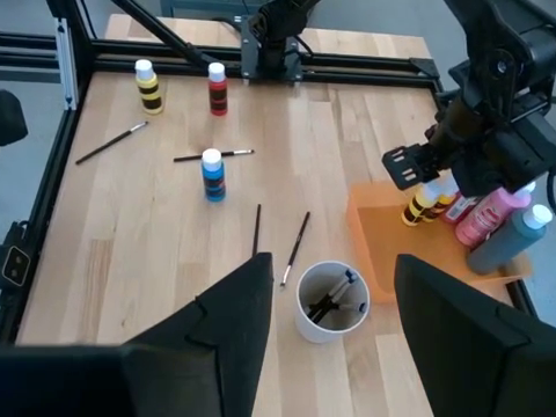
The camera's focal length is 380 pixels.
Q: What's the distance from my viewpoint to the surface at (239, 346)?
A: 71 millimetres or so.
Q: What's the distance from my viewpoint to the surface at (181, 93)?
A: 750 millimetres or so.
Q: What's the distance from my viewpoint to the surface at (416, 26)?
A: 2532 millimetres or so.
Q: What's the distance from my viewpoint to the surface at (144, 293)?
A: 541 millimetres or so.
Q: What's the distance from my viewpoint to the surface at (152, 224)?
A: 598 millimetres or so.
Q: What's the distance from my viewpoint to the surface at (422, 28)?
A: 2531 millimetres or so.
